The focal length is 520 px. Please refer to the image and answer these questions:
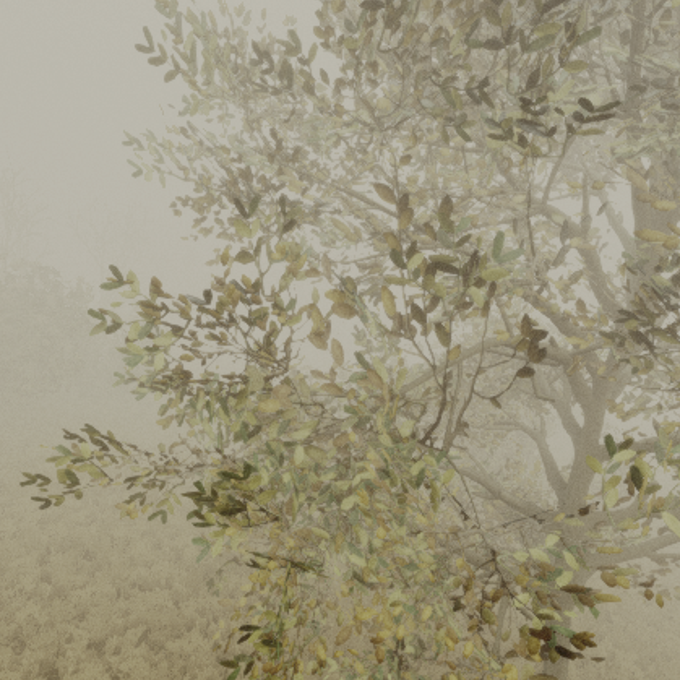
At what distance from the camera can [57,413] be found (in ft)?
69.6

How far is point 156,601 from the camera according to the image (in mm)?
10380

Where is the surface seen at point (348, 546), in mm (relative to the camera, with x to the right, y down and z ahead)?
(74, 1922, 4746)

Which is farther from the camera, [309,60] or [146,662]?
[146,662]

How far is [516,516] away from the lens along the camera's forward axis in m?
11.5

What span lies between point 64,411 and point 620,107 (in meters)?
23.0

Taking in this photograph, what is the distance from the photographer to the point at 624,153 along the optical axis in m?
5.36

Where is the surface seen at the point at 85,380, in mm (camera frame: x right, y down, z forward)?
(-12368, 2009, 24909)

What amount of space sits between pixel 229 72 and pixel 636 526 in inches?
216

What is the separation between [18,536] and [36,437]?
7533 mm

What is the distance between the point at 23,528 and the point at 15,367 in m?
9.50

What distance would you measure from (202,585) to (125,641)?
2.17 metres

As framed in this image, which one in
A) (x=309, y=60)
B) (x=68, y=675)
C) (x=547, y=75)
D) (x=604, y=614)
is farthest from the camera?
(x=604, y=614)

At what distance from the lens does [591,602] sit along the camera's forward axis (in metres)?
3.21

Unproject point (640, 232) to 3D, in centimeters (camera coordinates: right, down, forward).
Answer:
(257, -91, 455)

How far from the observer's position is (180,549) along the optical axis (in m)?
12.7

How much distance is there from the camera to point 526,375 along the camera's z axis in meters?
4.45

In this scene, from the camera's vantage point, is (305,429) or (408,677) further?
(408,677)

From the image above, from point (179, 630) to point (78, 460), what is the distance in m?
7.06

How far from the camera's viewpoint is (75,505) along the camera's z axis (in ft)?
45.4

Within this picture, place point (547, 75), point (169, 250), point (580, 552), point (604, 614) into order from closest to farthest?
point (580, 552) → point (547, 75) → point (604, 614) → point (169, 250)

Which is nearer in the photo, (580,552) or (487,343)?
(580,552)

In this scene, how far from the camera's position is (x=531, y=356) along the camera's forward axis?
4386 mm
